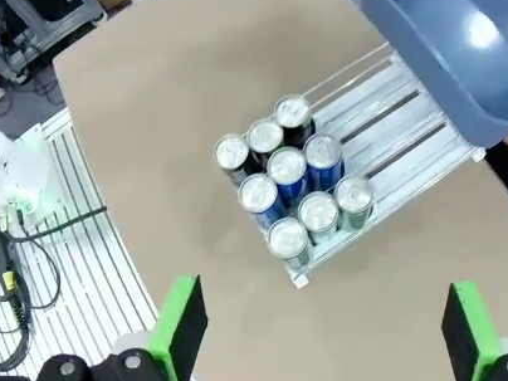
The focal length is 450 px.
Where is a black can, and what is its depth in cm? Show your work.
Location: (291, 111)
Edge pixels: (282, 127), (312, 114)
Size in pixels = √((312 - 282)² + (127 - 114)²) = 33 px
Actual size ≈ 4.8 cm
Distance from the camera = focal length · actual size / size in pixels = 450 · 4.8 / 33 = 65.5 cm
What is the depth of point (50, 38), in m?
1.77
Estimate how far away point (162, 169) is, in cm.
77.1
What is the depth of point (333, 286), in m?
0.69
